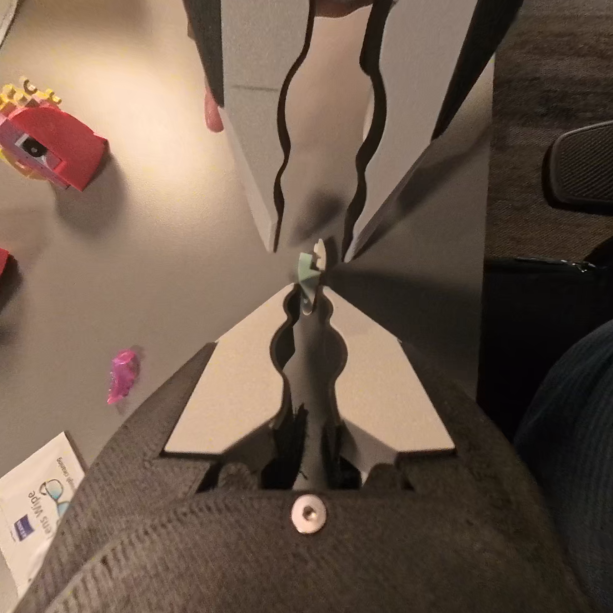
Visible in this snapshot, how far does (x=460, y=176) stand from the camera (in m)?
0.163

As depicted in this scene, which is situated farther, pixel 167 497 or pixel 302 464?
pixel 302 464

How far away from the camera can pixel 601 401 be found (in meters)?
0.157

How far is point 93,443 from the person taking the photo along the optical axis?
147mm

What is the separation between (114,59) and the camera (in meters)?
0.204

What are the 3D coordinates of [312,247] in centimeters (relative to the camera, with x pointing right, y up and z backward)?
(0.4, 3.2, -16.2)

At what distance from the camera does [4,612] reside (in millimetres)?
132

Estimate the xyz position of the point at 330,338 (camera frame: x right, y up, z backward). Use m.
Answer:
(0.009, -0.012, -0.105)

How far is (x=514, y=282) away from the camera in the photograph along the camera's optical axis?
262 millimetres

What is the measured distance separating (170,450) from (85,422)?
0.125 metres

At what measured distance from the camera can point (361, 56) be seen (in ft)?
0.374

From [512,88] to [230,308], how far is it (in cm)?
126.2

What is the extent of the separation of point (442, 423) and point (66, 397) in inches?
7.20

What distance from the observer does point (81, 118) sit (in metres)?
0.195

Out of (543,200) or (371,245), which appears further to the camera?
(543,200)

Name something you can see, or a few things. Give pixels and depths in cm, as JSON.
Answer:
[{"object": "white wipe sachet", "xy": [33, 494], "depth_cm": 14.2}, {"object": "dark chair armrest", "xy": [601, 183], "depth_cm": 23.0}, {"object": "grey table", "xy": [155, 234], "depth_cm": 17.2}, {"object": "small pale green brick", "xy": [307, 272], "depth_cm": 14.9}]

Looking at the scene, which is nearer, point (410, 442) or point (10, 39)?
point (410, 442)

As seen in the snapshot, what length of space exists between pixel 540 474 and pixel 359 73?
272 millimetres
